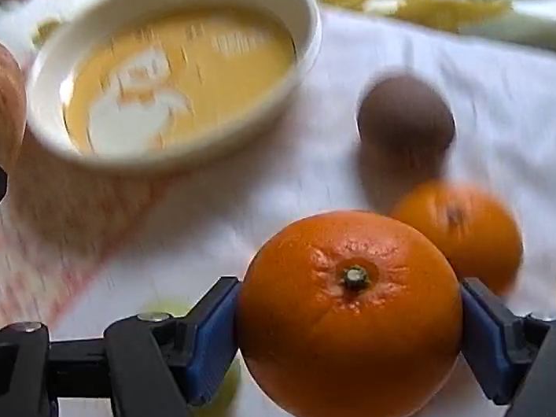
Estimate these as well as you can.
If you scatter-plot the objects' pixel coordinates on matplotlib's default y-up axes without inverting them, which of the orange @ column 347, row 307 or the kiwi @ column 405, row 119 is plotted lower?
the kiwi
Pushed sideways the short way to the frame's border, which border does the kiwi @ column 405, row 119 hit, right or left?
right
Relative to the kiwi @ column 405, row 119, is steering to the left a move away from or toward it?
away from
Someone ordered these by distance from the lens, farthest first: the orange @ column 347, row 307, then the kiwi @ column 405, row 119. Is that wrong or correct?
wrong
